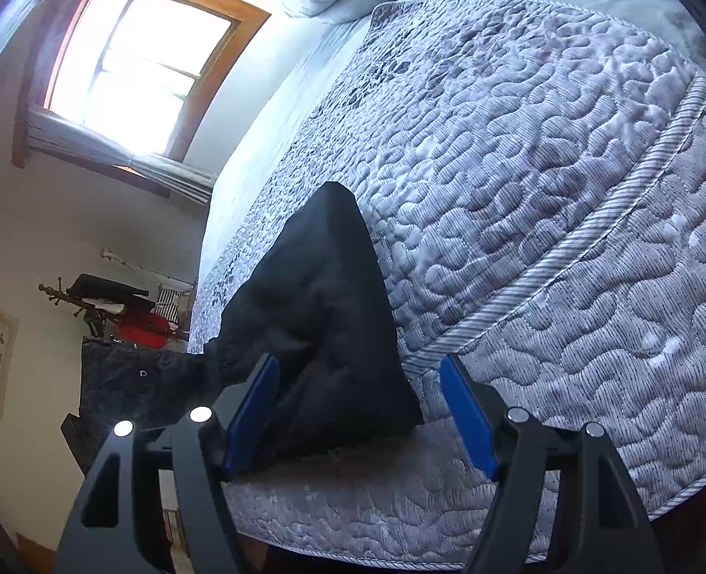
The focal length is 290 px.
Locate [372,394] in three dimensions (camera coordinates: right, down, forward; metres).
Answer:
(0.010, 0.058, 0.147)

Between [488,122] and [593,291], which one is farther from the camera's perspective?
[488,122]

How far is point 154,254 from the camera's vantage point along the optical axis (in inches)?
93.63

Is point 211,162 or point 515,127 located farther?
point 211,162

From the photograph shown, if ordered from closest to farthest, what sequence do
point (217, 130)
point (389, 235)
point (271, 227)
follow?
point (389, 235)
point (271, 227)
point (217, 130)

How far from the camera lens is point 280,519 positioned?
0.251m

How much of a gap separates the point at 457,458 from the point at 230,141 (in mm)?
2297

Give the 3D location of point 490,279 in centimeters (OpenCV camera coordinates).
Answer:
(8.5, -0.4, 16.5)

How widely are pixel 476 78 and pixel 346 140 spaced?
219 mm

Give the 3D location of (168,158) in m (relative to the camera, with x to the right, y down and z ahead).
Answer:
(-1.492, -1.039, 1.823)

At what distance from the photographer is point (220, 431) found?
0.238 ft

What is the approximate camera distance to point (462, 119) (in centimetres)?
19.6

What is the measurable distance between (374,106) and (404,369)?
34.3 centimetres

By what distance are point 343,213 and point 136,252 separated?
2.989m

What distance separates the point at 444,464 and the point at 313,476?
148 mm

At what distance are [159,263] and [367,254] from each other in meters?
3.024

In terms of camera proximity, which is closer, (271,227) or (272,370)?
(272,370)

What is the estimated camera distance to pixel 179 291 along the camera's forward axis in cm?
251.4

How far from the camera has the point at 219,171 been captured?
78.34 inches

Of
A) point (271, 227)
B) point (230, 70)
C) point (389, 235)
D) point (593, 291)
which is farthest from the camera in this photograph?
point (230, 70)

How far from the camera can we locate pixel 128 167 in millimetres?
1609

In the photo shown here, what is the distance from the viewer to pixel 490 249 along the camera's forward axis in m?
0.166

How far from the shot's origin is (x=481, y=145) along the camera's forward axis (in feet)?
0.585
